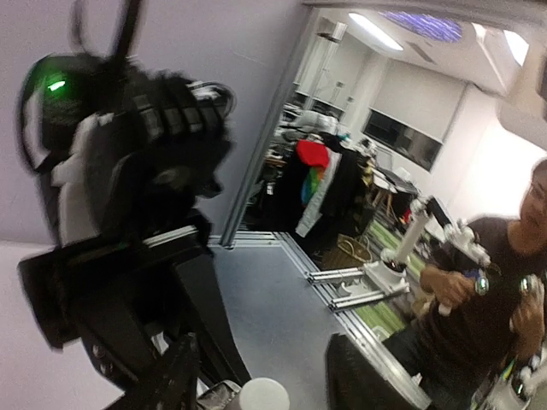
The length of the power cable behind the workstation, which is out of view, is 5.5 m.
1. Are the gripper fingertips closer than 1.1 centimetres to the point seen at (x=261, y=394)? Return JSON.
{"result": false}
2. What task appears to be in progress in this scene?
A person appears to be operating robot arms by hand-held controls, with a gripper near a white round-topped object.
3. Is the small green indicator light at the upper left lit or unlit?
It is lit.
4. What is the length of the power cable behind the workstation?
The power cable behind the workstation is 5.5 m long.
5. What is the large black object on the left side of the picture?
It is a piece of robotic equipment, apparently part of a robot arm with a gripper.
